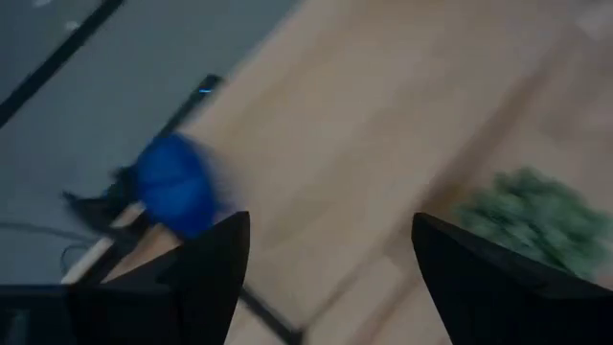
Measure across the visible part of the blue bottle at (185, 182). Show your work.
Physical size ≈ 4.3 cm
Endpoints: (143, 201), (211, 171)
Size in pixels = √((211 - 143)² + (201 - 171)²) = 74 px
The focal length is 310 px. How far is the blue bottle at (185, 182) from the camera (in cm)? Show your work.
Distance from the camera = focal length · physical size / size in pixels = 310 · 4.3 / 74 = 18.0 cm
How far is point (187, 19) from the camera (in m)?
1.261
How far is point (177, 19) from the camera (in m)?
1.261
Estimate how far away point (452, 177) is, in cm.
42.0
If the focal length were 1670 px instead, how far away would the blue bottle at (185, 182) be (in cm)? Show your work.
Distance from the camera = focal length · physical size / size in pixels = 1670 · 4.3 / 74 = 97.0 cm
